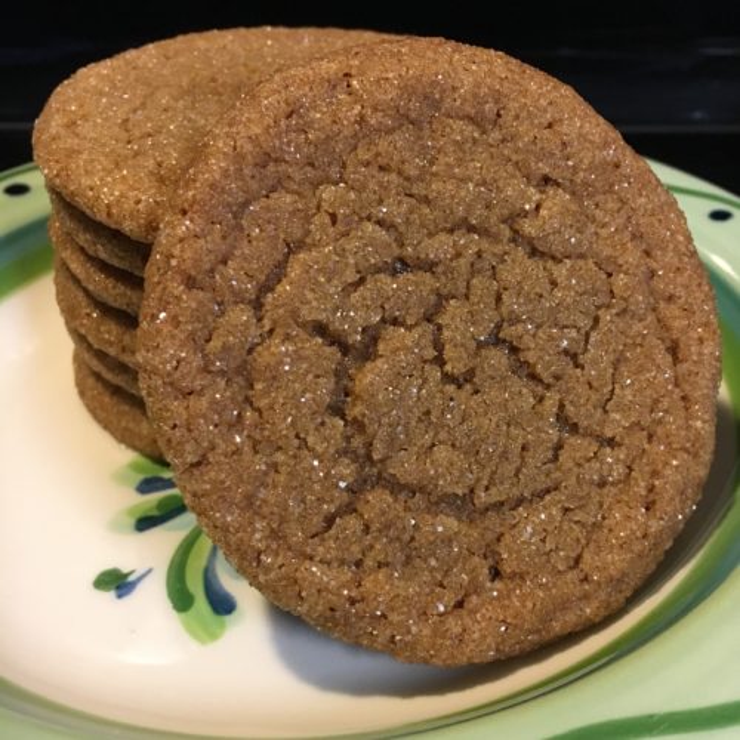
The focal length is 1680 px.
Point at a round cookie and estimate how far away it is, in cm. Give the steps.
Pixel: (431, 351)
Edge pixels: (315, 62), (546, 640)
Span in the image = √((546 − 315)² + (640 − 62)²) = 622 px
True span ≈ 7.6 cm
Depth = focal length × true span / span in the image = 1680 × 7.6 / 622 = 20.5 cm
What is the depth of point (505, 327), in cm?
20.9
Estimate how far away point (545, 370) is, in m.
0.21
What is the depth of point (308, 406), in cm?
20.3
